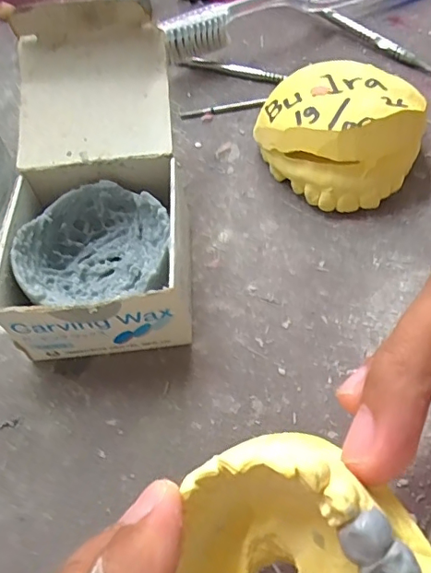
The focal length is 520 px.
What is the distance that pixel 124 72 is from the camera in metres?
0.181

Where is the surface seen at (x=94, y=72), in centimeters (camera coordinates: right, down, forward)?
(-4.3, -7.7, 18.1)

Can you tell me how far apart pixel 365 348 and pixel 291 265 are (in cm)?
3.9

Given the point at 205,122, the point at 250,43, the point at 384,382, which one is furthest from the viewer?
the point at 250,43

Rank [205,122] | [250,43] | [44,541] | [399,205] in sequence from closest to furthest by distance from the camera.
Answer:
[44,541]
[399,205]
[205,122]
[250,43]

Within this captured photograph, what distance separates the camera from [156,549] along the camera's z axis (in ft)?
0.288

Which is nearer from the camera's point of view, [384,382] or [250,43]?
[384,382]

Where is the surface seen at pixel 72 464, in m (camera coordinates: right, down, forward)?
(-0.042, 0.052, 0.157)

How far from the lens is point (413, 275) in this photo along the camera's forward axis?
17.7 cm

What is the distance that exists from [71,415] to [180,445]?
36mm

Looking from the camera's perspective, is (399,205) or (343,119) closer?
(343,119)

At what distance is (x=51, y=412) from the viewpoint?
0.543ft

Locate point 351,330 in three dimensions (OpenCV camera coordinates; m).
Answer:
(0.045, 0.014, 0.170)

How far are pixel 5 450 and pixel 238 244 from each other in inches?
4.00

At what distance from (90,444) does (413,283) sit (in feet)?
0.384

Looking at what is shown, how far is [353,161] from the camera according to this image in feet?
0.578

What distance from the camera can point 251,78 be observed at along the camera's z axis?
241 mm

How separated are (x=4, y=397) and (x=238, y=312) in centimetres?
8.0

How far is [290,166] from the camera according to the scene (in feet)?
0.624

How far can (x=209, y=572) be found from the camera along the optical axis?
112 mm

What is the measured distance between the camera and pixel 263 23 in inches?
10.38

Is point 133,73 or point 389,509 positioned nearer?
point 389,509

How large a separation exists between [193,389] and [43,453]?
48 mm
